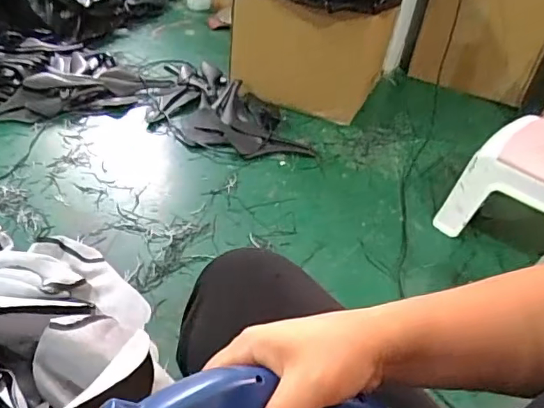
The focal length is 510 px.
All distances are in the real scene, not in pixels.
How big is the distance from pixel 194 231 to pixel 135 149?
33.1 cm

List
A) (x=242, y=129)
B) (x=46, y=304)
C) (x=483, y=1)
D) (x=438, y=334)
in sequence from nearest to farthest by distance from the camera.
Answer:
(x=438, y=334), (x=46, y=304), (x=242, y=129), (x=483, y=1)

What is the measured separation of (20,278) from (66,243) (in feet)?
0.489

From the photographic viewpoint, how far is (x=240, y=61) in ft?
5.419

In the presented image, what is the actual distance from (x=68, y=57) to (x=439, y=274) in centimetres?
122.9

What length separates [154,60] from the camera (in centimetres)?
165.8

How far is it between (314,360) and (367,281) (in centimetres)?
75.4

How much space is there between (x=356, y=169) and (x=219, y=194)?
351 mm

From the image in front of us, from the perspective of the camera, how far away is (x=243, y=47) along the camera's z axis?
159.7 centimetres

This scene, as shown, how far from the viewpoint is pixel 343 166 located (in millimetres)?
1339

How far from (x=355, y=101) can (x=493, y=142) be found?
1.005m

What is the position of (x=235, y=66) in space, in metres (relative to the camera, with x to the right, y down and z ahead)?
(-0.127, -0.435, 1.652)

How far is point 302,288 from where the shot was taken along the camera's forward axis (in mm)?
507

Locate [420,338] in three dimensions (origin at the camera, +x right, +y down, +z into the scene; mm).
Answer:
(88, 85, 348)

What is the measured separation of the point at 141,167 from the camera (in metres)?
1.236

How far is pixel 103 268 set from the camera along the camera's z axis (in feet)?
3.207

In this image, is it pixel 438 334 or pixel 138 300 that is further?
pixel 138 300

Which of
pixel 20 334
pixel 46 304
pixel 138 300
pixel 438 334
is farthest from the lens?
pixel 138 300

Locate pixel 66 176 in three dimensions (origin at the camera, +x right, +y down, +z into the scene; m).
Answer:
(-0.499, -0.067, 1.171)

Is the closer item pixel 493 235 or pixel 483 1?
pixel 493 235

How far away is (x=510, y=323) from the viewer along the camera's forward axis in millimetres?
364

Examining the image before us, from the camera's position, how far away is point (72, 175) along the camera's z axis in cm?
118.2

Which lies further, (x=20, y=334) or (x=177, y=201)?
(x=177, y=201)
